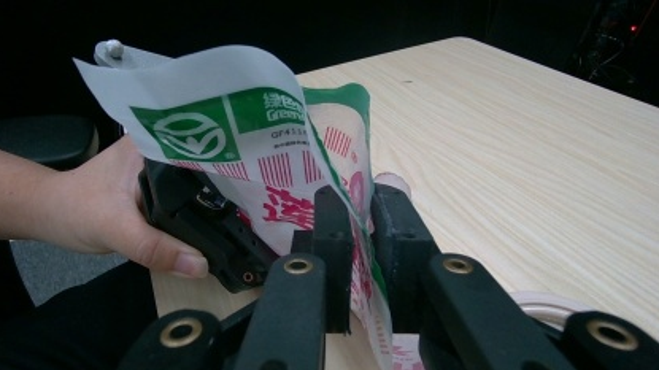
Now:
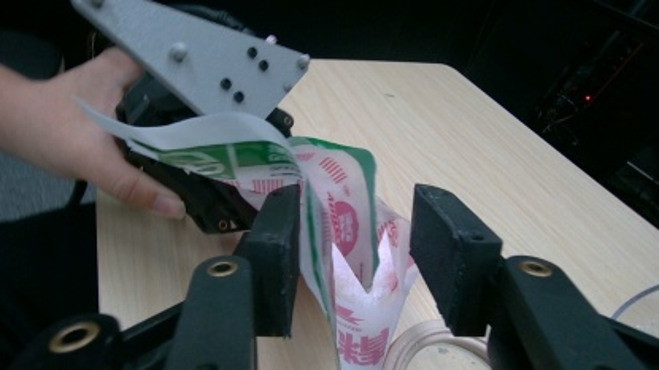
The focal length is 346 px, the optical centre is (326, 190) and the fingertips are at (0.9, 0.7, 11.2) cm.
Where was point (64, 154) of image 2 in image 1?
[91, 224]
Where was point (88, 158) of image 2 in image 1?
[113, 224]
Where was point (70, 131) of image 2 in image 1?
[97, 202]
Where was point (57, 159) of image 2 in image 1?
[84, 230]
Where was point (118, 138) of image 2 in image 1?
[139, 201]
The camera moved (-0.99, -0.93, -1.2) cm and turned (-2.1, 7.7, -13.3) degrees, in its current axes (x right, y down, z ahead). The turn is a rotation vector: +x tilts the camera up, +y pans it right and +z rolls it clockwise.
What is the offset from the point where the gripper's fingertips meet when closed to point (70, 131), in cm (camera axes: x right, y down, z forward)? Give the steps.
In image 1: (97, 202)
Lens distortion: small
With the camera's turn undone = (97, 202) rotated by (2.1, -7.7, 13.3) degrees = (28, 125)
Shift in x = 28 − 70 = -42 px
Pixels from centre = 28 − 326 = -298 px
Depth = (focal length × move right − pixels from centre × move ahead) ÷ shift = (346 × (-0.99) − (-298) × (-1.2)) ÷ (-42) = (-342.54 − 357.6) ÷ (-42) = -700.14 ÷ (-42) = 16.7 cm
Right of the camera ≈ -12.5 cm
Down from the camera ≈ -2.9 cm
Offset = (right, down, depth) − fingertips = (-12.5, -2.9, 16.7) − (0.9, 0.7, 11.2) = (-13.4, -3.6, 5.5) cm
Would closing now pinch that exact spot? no
